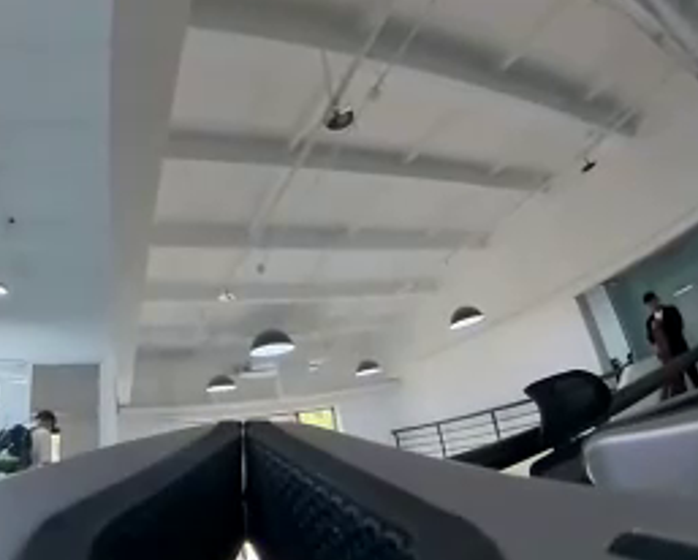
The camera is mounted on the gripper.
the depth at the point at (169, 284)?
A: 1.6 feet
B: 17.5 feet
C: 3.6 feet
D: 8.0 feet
B
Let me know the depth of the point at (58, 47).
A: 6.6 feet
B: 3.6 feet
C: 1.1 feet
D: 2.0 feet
A
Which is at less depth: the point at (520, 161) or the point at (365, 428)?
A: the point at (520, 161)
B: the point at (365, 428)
A
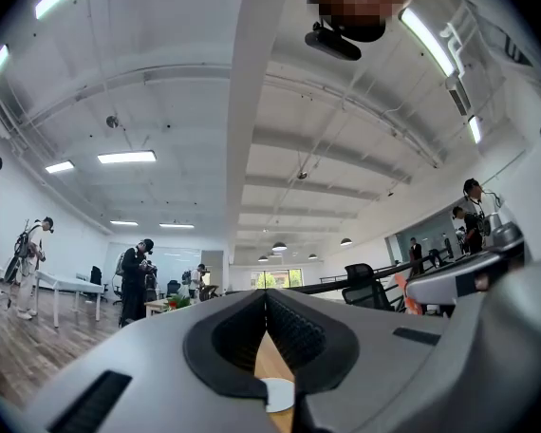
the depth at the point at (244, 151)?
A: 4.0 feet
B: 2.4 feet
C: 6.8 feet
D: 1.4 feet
A
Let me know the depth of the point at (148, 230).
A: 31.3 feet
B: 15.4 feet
B
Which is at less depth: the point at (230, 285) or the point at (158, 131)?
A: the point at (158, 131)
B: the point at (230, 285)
A
